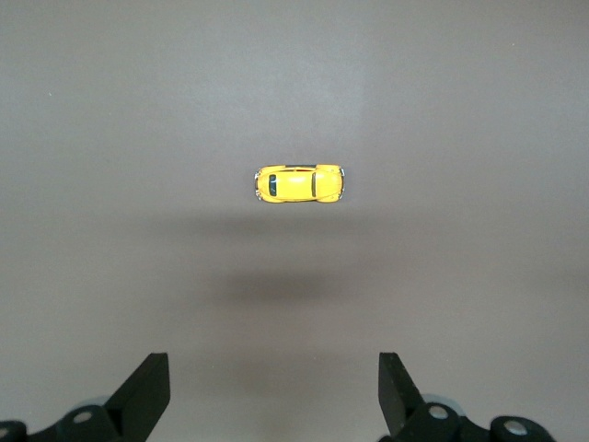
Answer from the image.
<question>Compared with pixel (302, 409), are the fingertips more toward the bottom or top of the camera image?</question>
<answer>Top</answer>
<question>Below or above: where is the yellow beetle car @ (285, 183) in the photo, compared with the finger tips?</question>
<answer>Above</answer>
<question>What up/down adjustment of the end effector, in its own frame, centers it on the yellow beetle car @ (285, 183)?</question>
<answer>3.5 inches up</answer>
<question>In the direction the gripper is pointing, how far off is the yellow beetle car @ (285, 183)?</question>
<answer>Approximately 10.5 inches</answer>
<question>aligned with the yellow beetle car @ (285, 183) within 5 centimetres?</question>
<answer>No</answer>
